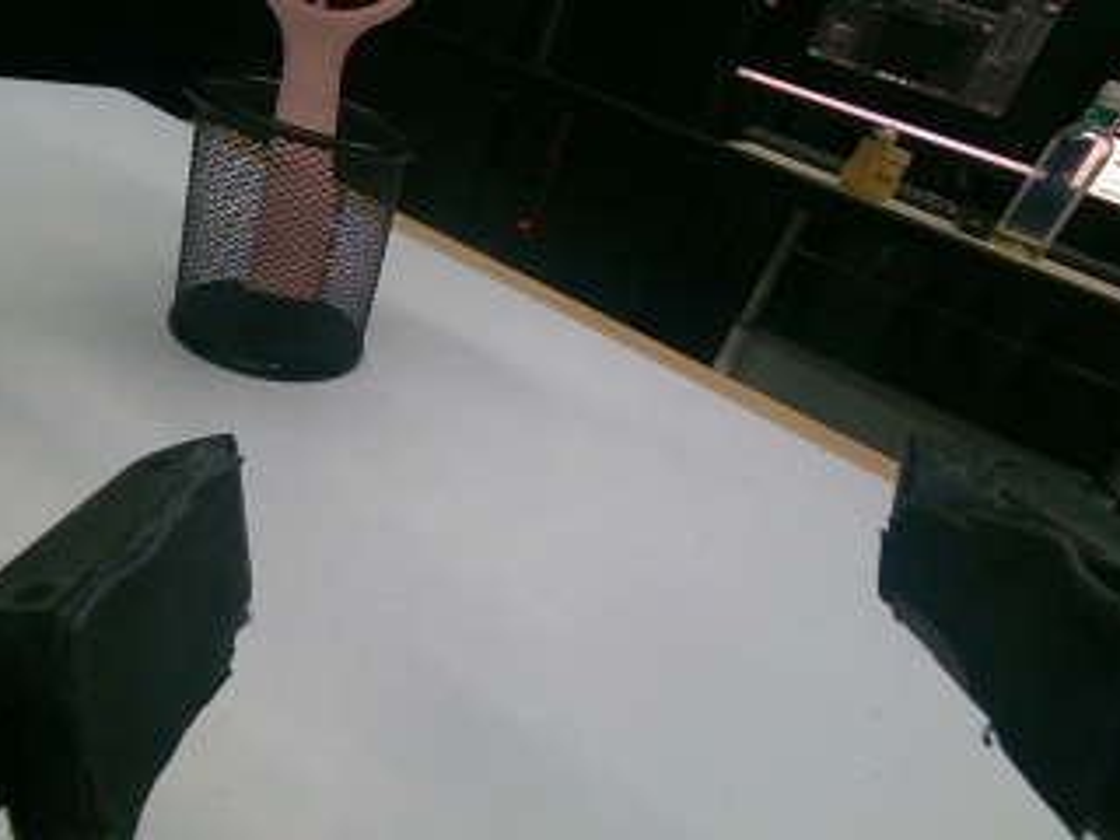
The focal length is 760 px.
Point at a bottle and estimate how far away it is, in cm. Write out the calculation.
Position in the image: (1072, 159)
Edges: (1043, 151), (1089, 183)
Apparent span = √((1089 − 1043)² + (183 − 151)²) = 56 px
Real span ≈ 7.9 cm
Distance = focal length × real span ÷ apparent span = 760 × 7.9 ÷ 56 = 107.2 cm
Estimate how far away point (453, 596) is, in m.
0.231
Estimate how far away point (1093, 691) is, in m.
0.063
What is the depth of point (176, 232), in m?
0.406
